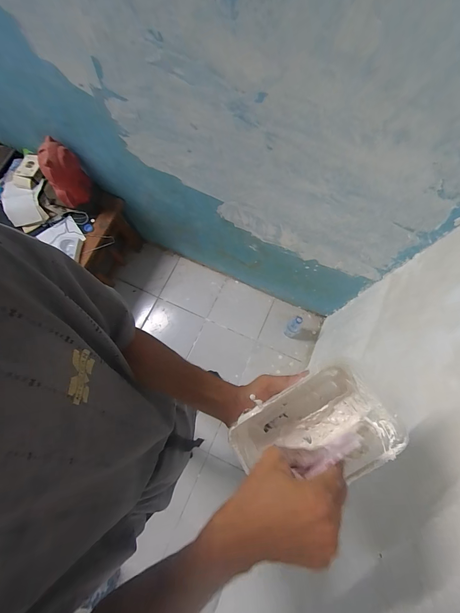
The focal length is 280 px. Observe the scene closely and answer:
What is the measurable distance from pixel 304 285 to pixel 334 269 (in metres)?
0.218

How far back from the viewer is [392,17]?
377 mm

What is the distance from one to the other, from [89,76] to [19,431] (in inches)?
31.13

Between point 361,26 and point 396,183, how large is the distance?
11.51 inches

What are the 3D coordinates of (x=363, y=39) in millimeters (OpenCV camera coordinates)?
(196, -392, 414)

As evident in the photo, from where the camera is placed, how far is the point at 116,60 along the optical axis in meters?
0.599

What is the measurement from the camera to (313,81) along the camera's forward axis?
0.487 metres

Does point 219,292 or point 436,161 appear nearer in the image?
point 436,161

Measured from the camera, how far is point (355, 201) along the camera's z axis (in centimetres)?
68.8

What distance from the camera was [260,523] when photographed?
0.229m

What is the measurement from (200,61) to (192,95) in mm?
82

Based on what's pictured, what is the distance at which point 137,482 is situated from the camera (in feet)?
1.385

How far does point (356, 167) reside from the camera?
0.609 m

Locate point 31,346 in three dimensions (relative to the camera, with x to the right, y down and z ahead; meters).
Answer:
(-0.168, 0.034, 0.239)

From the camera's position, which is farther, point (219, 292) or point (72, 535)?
point (219, 292)

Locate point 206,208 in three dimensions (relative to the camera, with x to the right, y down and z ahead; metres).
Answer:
(-0.083, -0.345, 0.998)

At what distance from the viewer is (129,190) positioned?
1066 mm

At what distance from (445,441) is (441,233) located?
0.478 m

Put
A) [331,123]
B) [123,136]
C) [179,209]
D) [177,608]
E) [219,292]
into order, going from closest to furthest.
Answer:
[177,608] → [331,123] → [123,136] → [179,209] → [219,292]

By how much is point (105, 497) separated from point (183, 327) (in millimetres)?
1138

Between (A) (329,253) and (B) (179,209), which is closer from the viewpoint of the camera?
(A) (329,253)

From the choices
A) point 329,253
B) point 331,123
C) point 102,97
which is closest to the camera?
point 331,123

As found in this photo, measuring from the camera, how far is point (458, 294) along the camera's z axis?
0.528m
